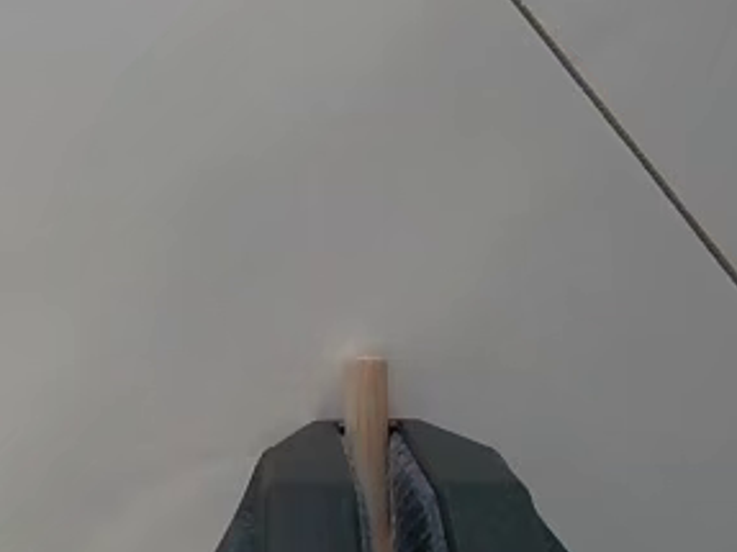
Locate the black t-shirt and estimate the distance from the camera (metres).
This image doesn't seem to have a black t-shirt in it.
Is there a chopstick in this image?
yes
